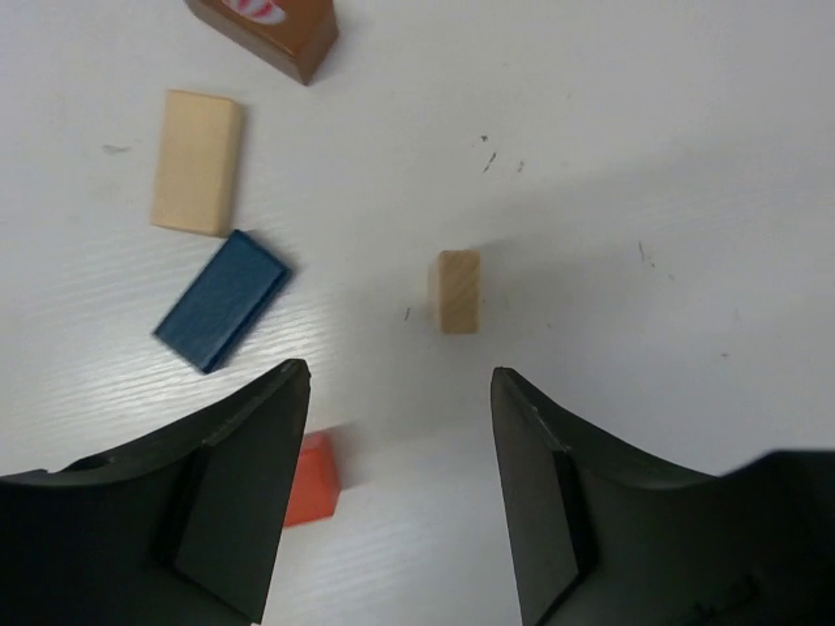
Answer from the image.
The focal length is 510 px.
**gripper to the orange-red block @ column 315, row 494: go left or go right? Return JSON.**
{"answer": "left"}

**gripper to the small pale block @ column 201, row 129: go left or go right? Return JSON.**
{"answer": "left"}

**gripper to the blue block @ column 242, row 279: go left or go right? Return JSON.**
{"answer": "left"}

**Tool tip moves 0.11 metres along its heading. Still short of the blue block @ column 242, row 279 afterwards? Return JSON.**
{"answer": false}

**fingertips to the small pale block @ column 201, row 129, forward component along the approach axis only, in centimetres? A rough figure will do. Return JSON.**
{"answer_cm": 12}

